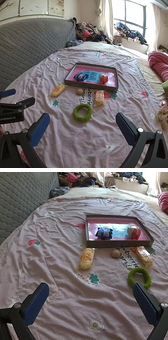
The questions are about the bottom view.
range to the shallow dark tray near column 119, row 245 - 396 mm
range to the small round cookie near column 116, row 253 - 353 mm
range to the blue packet near column 104, row 232 - 412 mm
range to the yellow snack pack near column 86, row 258 - 315 mm
the yellow snack pack near column 86, row 258 width, estimated - 40 mm
d(the small round cookie near column 116, row 253, the shallow dark tray near column 119, row 245) - 58 mm
distance the yellow snack pack near column 86, row 258 to the blue packet near column 104, row 232 - 157 mm
